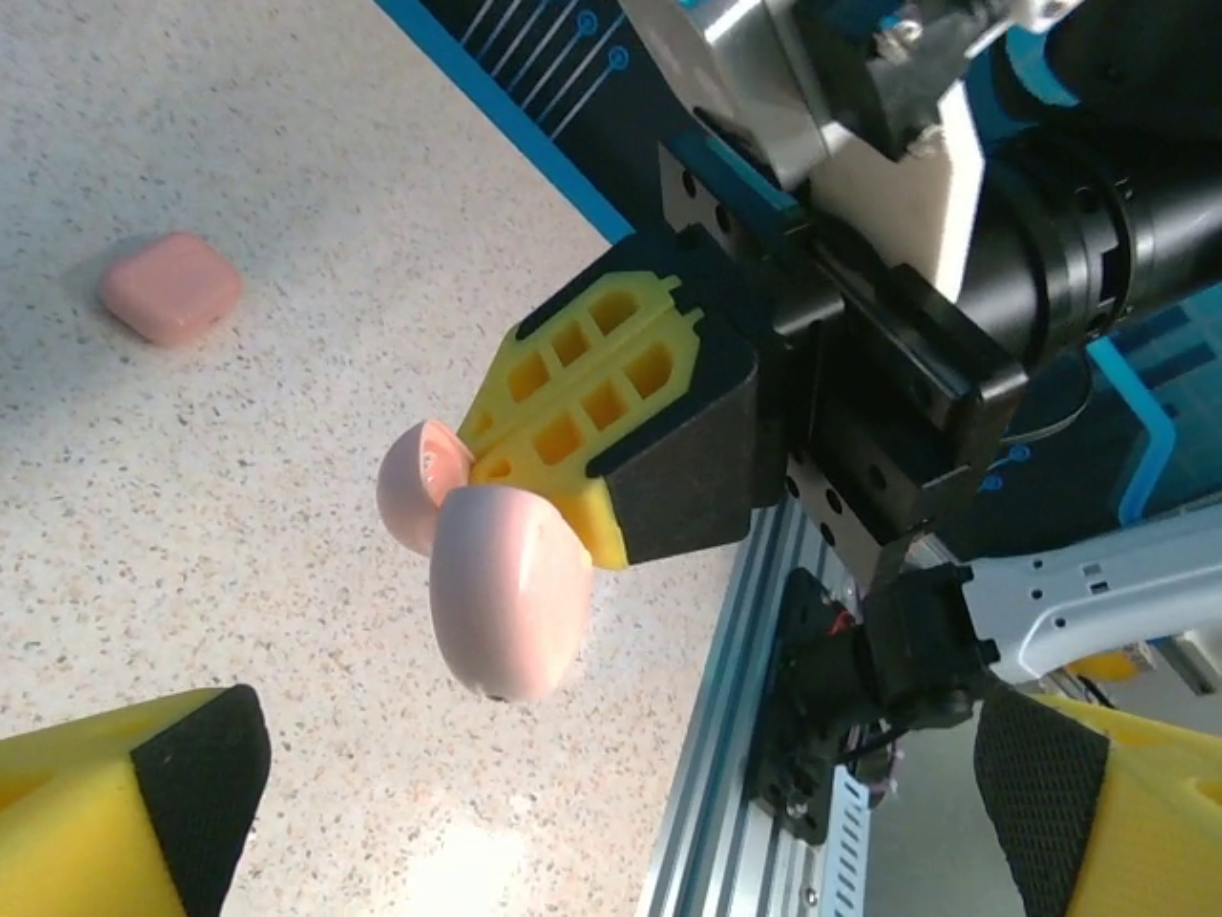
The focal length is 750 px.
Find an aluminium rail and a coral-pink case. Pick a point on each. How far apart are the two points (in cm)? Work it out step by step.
Aluminium rail: pixel (736, 765), depth: about 46.3 cm
Coral-pink case: pixel (174, 287), depth: about 34.1 cm
Difference in the image plane: about 39.0 cm
Depth difference = 46.3 - 34.1 = 12.2 cm
Total distance = sqrt(difference in the image plane^2 + depth difference^2) = sqrt(39.0^2 + 12.2^2) = 40.9 cm
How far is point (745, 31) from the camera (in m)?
0.110
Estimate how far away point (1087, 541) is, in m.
0.415
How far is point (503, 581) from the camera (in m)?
0.120
